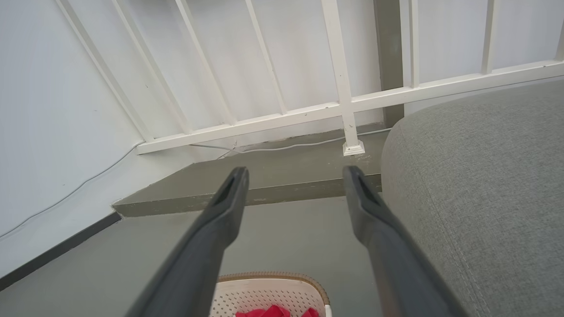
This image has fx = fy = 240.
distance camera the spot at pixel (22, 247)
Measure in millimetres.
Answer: Approximately 896mm
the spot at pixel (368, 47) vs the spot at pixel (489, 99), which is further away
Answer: The spot at pixel (368, 47)
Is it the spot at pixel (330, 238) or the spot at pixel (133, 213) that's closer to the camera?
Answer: The spot at pixel (330, 238)
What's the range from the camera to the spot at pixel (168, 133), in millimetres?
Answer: Approximately 1045mm
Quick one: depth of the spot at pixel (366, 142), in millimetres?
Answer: Approximately 860mm
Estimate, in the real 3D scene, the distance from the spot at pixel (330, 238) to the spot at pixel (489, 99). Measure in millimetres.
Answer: Approximately 470mm
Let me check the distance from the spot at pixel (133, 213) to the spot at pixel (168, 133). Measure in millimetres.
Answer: Approximately 372mm
